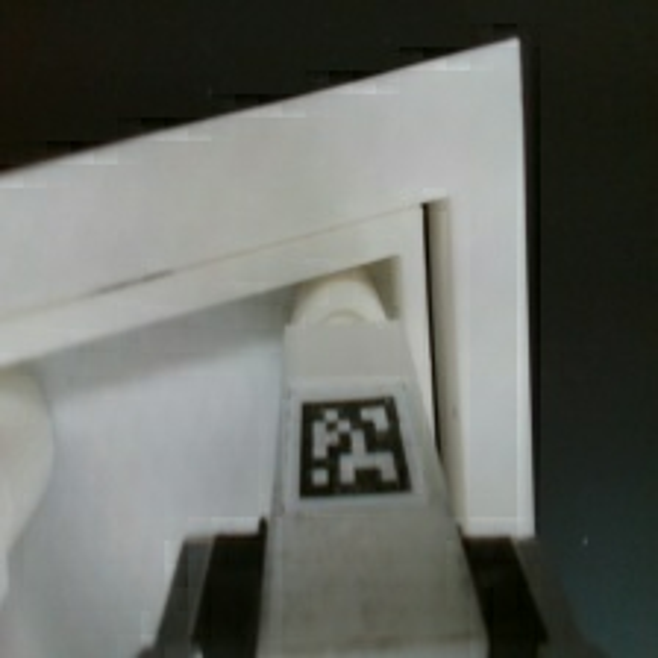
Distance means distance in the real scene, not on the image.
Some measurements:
The point at (518,239) and the point at (618,171) are 5.5 centimeters apart.
A straight line from the point at (127,66) to the point at (139,615) would be 11.0 centimeters long.
A string stretched from the point at (33,627) to the point at (4,494) would measure 5.3 centimeters.
Measured from the camera, the closer of the point at (33,627) and the point at (4,494) is the point at (4,494).
